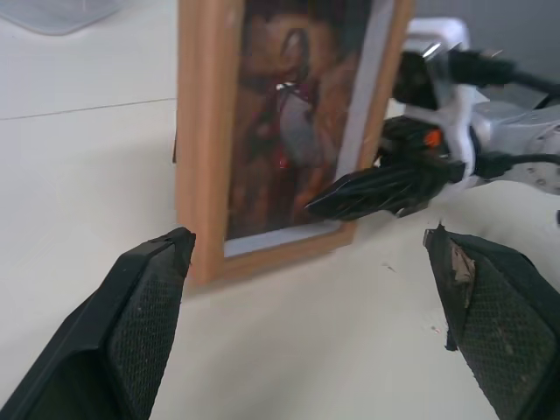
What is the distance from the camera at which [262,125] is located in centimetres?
16.5

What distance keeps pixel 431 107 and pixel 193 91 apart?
0.138 meters

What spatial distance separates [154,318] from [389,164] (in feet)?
0.573

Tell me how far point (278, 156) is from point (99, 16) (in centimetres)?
35.5

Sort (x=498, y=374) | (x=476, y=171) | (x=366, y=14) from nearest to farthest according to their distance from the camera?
1. (x=498, y=374)
2. (x=366, y=14)
3. (x=476, y=171)

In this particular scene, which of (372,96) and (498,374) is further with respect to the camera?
(372,96)

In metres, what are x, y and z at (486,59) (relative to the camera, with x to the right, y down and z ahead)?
(0.102, -0.076, 0.169)

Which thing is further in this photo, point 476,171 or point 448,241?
point 476,171

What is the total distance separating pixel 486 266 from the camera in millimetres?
73

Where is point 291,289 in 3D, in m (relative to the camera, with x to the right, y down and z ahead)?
(0.008, 0.052, 0.233)

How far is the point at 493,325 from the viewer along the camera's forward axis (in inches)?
2.79

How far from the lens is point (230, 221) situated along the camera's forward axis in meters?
0.179

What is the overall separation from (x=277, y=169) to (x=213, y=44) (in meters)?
0.069

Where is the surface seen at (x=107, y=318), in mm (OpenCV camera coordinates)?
(-30, 19, 59)

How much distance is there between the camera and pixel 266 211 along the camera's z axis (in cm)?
18.9

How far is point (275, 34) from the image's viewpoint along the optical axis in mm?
148

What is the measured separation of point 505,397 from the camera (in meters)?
0.067

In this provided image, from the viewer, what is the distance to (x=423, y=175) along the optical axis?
0.204m

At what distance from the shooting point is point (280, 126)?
17.1cm

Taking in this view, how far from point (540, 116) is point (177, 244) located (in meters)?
0.268

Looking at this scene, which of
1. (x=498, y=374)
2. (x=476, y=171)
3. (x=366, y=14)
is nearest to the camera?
(x=498, y=374)

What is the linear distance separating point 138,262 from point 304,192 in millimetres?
132
